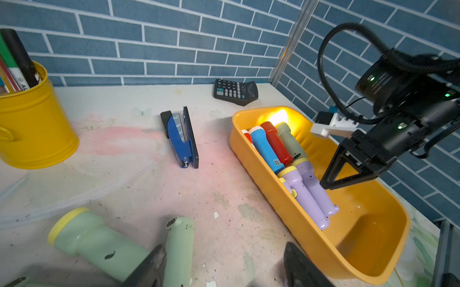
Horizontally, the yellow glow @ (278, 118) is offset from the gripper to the right.
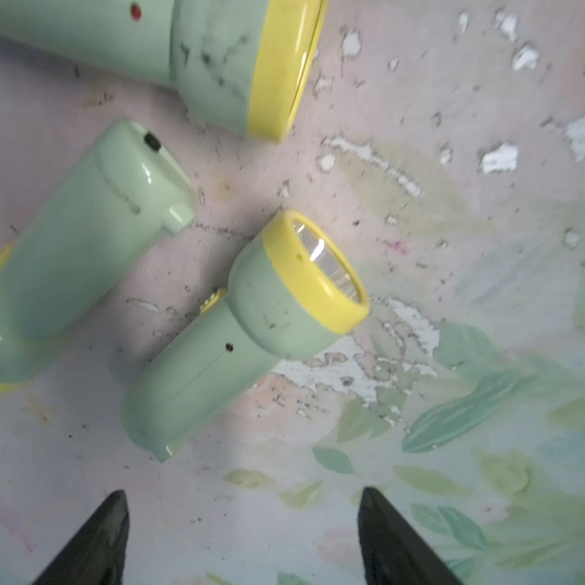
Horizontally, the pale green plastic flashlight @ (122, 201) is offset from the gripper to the left.
